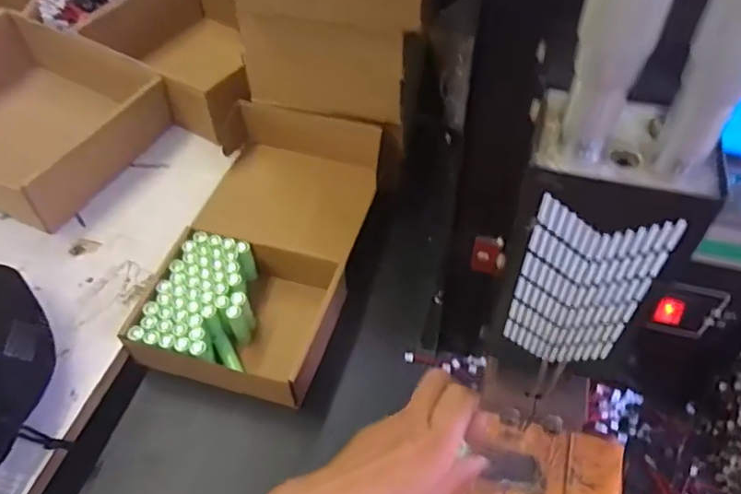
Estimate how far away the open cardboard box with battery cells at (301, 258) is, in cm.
53.4
